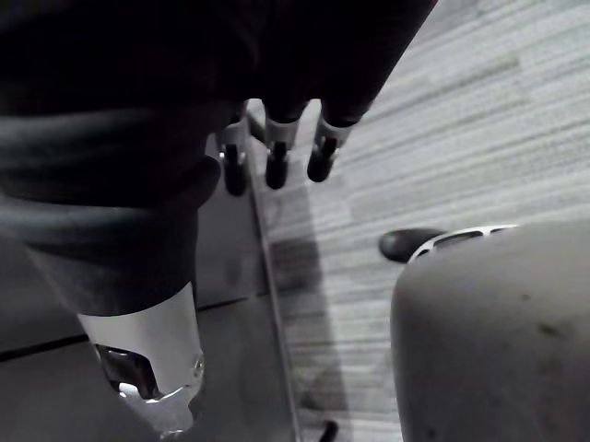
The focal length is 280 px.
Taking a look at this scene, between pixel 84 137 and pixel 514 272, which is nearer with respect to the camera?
pixel 84 137

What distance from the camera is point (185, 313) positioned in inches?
2.71

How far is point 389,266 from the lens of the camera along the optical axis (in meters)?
0.56

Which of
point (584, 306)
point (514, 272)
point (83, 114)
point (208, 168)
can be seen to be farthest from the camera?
point (514, 272)

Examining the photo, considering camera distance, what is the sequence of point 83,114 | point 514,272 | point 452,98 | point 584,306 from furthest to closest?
point 452,98 > point 514,272 > point 584,306 > point 83,114

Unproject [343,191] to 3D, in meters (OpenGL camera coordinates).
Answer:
(0.123, 0.088, -0.620)

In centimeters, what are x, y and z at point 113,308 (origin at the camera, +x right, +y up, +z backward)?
(-3.5, -1.6, -5.6)

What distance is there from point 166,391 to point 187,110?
6.7 cm

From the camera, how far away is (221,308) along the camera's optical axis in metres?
0.34

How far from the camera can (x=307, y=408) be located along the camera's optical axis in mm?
636

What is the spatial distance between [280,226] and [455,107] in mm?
433

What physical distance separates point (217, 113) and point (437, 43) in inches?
26.03

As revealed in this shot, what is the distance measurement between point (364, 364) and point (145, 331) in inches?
23.90

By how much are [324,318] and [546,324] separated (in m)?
0.55

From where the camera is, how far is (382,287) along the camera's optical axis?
56.9 centimetres

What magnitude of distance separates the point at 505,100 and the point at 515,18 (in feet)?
0.48

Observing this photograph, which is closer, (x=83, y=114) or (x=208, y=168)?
(x=83, y=114)

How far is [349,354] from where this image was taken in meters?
0.59

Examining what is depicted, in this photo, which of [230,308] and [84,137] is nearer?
[84,137]

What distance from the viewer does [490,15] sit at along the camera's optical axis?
1.604ft

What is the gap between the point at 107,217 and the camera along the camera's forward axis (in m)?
0.05

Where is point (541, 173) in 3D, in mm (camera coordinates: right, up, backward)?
(408, 91, -445)

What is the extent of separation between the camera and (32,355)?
177 mm
